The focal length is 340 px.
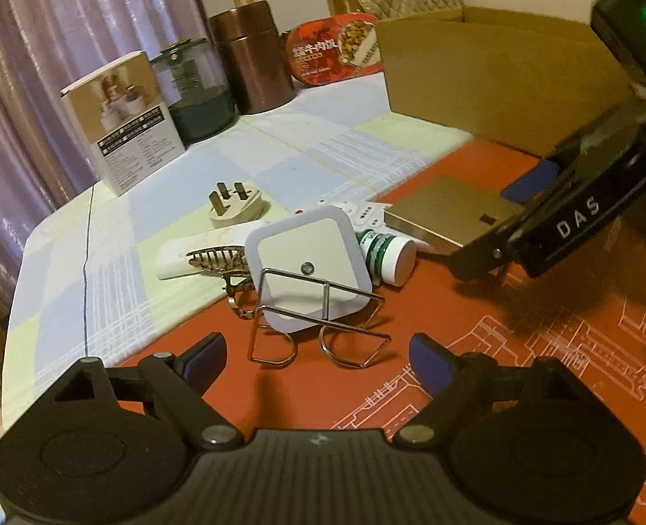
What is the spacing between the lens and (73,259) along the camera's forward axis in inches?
13.61

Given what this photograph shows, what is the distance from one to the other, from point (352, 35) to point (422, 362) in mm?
625

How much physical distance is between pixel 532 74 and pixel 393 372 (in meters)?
0.28

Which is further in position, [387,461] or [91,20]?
[91,20]

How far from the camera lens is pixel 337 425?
0.16 metres

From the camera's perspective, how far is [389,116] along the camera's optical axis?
0.42 m

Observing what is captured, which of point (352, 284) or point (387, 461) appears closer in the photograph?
point (387, 461)

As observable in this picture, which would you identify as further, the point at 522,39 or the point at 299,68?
the point at 299,68

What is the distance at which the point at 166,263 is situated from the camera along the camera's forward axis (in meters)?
0.27

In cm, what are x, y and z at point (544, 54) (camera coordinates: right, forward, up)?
(19.5, 20.7, 18.1)

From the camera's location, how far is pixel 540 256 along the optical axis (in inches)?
5.03

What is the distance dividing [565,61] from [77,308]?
1.686 ft

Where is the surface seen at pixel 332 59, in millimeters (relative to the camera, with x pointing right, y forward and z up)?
(20, 558, 383)

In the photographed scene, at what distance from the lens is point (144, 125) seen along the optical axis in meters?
0.42

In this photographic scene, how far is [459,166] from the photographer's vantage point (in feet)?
1.00

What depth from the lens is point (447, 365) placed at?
0.10m

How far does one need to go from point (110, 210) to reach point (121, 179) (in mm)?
53

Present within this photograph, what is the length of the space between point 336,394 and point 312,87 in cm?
58.1

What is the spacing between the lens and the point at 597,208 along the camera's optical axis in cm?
10.1

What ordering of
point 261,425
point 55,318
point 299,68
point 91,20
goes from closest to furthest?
point 261,425
point 55,318
point 299,68
point 91,20

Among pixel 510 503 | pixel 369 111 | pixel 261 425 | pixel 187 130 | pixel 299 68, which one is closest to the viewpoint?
pixel 510 503

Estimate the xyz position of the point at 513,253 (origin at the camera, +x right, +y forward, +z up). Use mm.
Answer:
(89, 140, 4)

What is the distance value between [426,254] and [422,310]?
4.8cm
